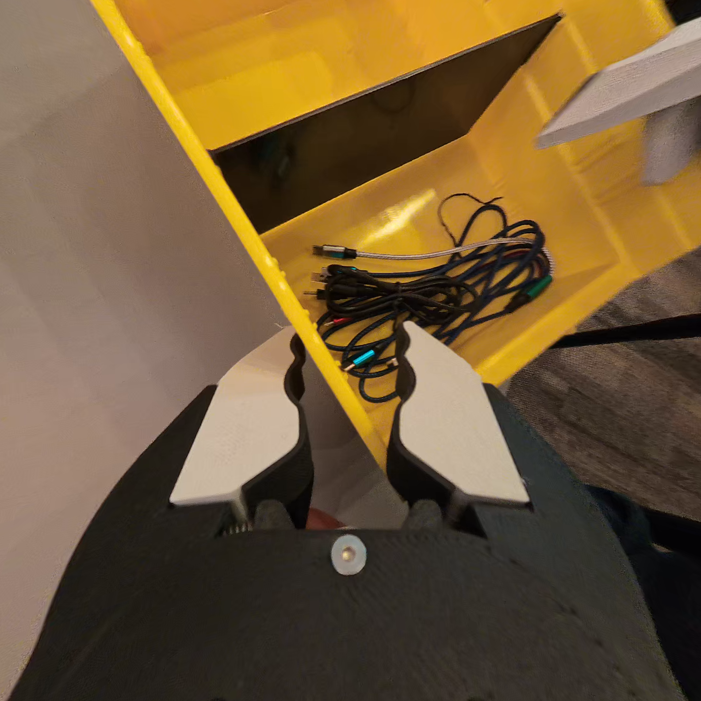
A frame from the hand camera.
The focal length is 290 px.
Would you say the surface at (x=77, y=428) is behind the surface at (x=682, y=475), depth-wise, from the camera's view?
No.

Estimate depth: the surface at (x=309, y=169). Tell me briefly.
Around 5.6 inches.

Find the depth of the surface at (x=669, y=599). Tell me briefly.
About 8.3 inches from the camera.

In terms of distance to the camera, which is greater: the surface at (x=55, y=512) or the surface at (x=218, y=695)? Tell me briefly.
I think the surface at (x=55, y=512).

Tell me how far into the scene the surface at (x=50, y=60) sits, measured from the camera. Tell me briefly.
Close to 6.7 inches.

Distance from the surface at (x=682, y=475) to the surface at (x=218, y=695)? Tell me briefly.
I'd say 72.8 inches.

